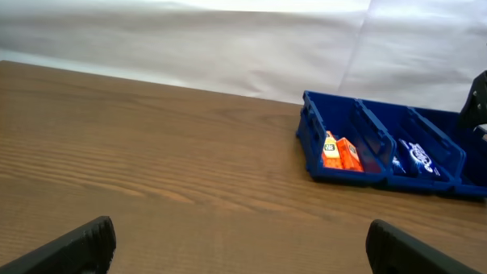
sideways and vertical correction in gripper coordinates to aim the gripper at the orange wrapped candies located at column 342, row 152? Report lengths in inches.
right 5.8 inches and down 5.0 inches
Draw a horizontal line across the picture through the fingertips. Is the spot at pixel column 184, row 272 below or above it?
below
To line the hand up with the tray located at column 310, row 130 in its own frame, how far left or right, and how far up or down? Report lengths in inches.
right 3.9 inches and down 3.9 inches
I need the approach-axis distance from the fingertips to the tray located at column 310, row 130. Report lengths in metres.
0.312 metres
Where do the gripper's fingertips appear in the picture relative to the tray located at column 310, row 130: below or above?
below
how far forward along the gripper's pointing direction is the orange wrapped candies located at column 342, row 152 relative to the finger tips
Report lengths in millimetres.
290 millimetres
